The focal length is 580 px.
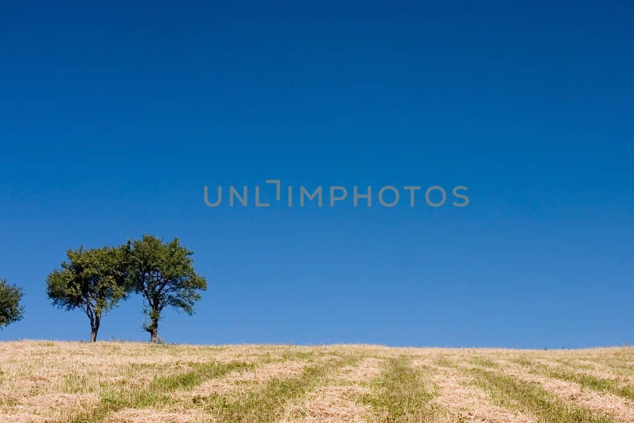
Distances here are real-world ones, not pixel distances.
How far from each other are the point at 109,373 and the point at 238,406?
905 cm

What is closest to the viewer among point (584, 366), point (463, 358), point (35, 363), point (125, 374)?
point (125, 374)

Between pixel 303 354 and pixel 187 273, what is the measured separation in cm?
3625

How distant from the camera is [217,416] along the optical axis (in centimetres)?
1636

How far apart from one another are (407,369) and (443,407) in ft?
45.3

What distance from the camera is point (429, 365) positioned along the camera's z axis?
114 feet

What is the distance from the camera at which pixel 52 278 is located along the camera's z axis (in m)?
71.9

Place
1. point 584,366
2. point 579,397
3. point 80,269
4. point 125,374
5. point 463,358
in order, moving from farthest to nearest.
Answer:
1. point 80,269
2. point 463,358
3. point 584,366
4. point 125,374
5. point 579,397

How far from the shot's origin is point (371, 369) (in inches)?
1170

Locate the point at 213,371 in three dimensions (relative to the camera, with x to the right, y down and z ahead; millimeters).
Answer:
(-4642, 7240, 26675)

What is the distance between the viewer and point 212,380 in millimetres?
23644

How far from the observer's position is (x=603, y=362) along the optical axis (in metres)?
40.5

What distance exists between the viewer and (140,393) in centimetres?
1959

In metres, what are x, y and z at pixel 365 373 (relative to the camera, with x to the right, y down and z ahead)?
(2.29, 7.61, 27.43)

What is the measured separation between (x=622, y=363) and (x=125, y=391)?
34.2 m

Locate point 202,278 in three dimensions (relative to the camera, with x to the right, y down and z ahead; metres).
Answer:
(-14.06, 8.27, 72.36)

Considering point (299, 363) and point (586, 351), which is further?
point (586, 351)

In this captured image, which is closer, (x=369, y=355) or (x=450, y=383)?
(x=450, y=383)

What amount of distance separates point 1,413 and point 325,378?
12.6 meters

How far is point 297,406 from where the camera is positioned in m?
17.5

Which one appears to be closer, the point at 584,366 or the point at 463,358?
the point at 584,366

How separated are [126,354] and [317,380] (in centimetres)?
1866

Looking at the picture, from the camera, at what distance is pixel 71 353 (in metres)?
38.5
